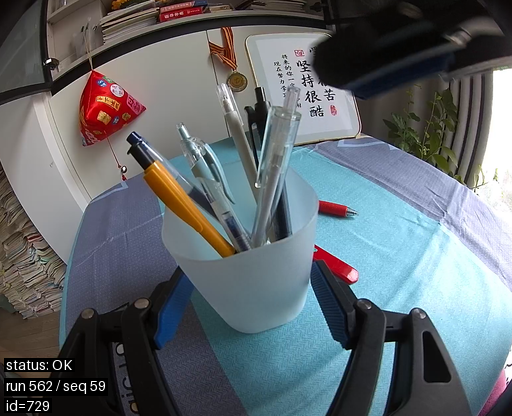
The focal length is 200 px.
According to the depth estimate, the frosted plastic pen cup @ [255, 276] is 7.9 cm from the camera.
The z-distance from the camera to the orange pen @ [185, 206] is 9.3 cm.
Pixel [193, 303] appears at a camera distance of 14.7 cm.
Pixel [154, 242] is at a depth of 20.9 cm.
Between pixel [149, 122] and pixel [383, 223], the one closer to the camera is pixel [383, 223].
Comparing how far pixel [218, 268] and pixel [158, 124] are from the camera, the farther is pixel [158, 124].
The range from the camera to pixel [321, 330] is 11.6 cm.
